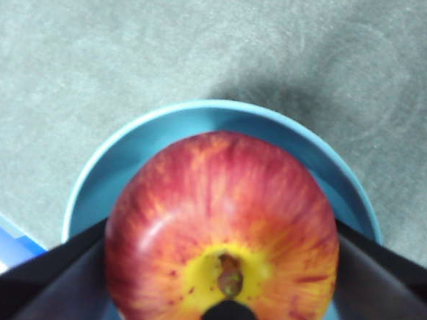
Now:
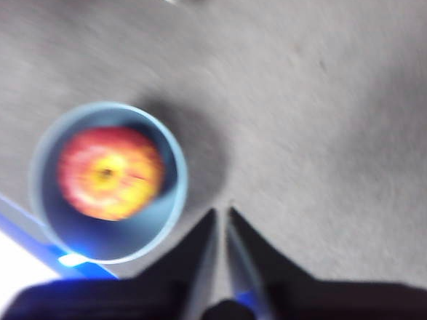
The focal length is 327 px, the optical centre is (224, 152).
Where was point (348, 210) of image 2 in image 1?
out of view
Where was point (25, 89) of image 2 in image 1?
[33, 37]
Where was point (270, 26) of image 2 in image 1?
out of view
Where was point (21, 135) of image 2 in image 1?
[27, 119]
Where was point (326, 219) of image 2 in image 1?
out of view
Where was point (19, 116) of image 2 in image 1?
[22, 84]
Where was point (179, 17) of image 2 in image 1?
out of view
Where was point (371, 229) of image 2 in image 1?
out of view
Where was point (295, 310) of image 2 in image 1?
on the gripper
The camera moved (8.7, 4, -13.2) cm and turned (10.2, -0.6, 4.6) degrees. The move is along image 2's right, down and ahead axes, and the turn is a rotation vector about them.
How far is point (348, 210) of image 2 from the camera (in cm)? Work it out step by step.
Same point in image 1: out of view, so can't triangulate
Depth ≈ 27.3 cm
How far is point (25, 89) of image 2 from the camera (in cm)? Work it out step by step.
Same point in image 1: (33, 37)
Lens distortion: small
With the camera's turn undone = (33, 37) rotated by (-10.2, 0.6, -4.6) degrees = (39, 114)
Shift in y = 114 − 89 = 25 px
Pixels from centre = 114 − 152 = -38 px
Depth = (focal length × move down − pixels from centre × move ahead) ÷ shift = (327 × 4 − (-38) × (-13.2)) ÷ 25 = (1308 − 501.6) ÷ 25 = 806.4 ÷ 25 = 32.3 cm
